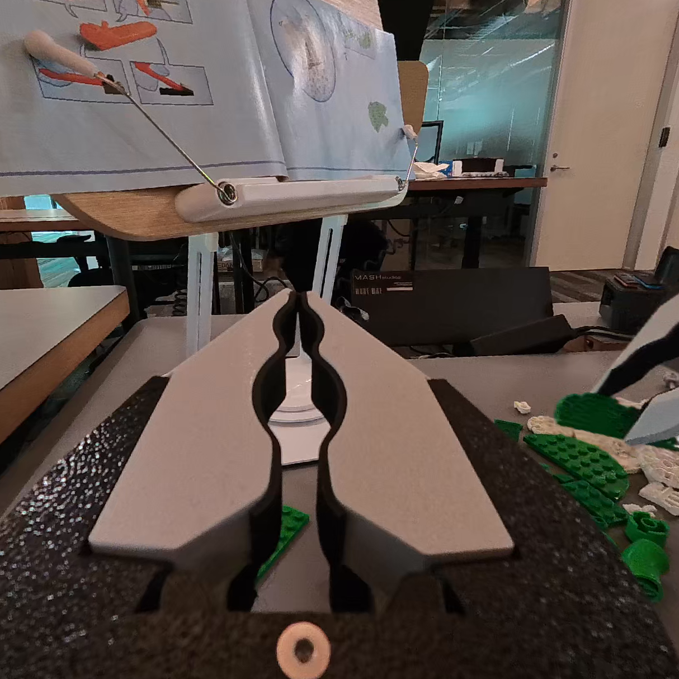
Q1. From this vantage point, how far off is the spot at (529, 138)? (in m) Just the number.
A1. 4.030

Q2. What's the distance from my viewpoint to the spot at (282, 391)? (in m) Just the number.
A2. 0.109

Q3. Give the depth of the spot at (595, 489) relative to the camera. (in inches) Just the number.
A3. 10.6

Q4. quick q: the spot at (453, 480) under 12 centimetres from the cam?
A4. yes

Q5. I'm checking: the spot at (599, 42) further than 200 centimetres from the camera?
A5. yes

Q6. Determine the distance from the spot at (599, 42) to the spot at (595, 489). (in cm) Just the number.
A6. 465.6

